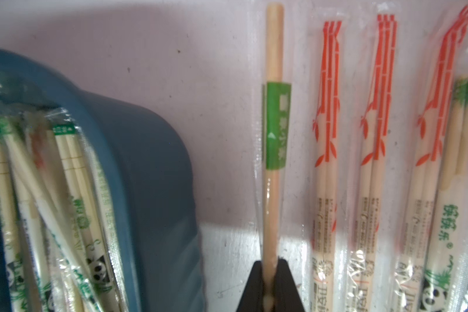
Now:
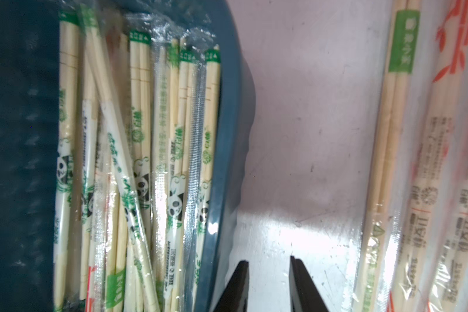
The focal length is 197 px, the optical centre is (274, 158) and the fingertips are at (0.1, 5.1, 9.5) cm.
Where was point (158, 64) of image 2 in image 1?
[87, 148]
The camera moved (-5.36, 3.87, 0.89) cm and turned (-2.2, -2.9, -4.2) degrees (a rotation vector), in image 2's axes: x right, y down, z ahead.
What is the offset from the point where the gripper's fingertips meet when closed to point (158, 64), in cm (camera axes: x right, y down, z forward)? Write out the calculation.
Same point in image 1: (87, 148)
Lens distortion: small
With the camera's turn undone = (87, 148) rotated by (2.2, 2.9, 4.2) degrees = (106, 128)
Parallax in y = 128 - 64 = 64 px
Pixels from centre = 128 - 158 = -30 px
Depth = (focal length × move down - pixels from centre × move ahead) / parallax = (197 × 3.87 - (-30) × 0.89) / 64 = (762.39 - (-26.7)) / 64 = 789.09 / 64 = 12.3 cm
Right of the camera ≈ -7.2 cm
Down from the camera ≈ -5.5 cm
From the fingertips = (right, down, depth) - fingertips = (-7.2, -5.5, 12.3) - (0.1, 5.1, 9.5) = (-7.3, -10.6, 2.8) cm
Between the fingers? no
